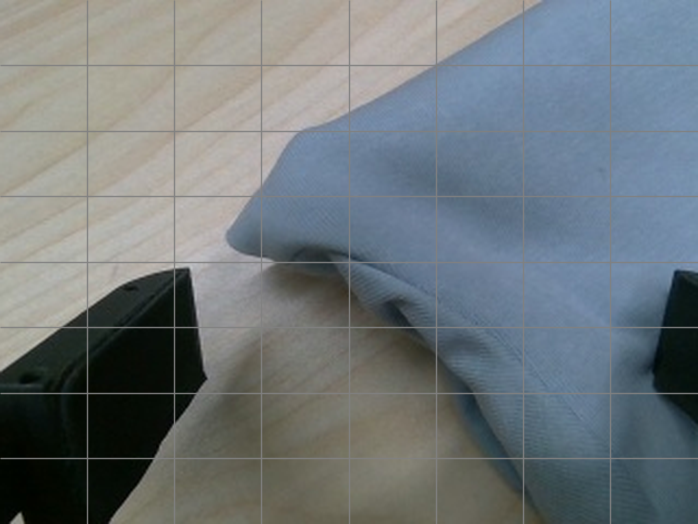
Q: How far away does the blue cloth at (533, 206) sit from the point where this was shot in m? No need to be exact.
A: 0.09
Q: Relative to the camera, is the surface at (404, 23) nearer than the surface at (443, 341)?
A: No.
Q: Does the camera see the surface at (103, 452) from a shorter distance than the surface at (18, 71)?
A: Yes.
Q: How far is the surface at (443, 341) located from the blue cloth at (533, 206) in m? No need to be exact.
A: 0.03
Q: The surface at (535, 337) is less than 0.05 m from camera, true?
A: No.
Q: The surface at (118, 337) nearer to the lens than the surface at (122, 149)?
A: Yes.
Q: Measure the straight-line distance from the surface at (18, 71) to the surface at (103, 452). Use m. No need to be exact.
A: 0.13
